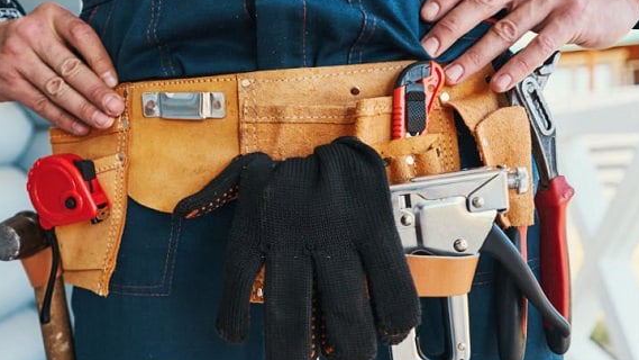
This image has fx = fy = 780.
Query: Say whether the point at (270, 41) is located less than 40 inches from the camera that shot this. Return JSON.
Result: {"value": true}
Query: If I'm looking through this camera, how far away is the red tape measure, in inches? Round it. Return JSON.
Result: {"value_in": 26}
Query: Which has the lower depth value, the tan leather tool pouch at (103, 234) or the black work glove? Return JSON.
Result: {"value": "black work glove"}
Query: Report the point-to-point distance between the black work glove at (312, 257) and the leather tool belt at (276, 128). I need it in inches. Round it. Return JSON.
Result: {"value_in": 5}
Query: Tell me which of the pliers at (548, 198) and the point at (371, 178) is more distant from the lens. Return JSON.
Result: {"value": "pliers at (548, 198)"}
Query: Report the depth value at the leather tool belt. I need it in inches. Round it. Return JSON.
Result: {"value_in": 25}
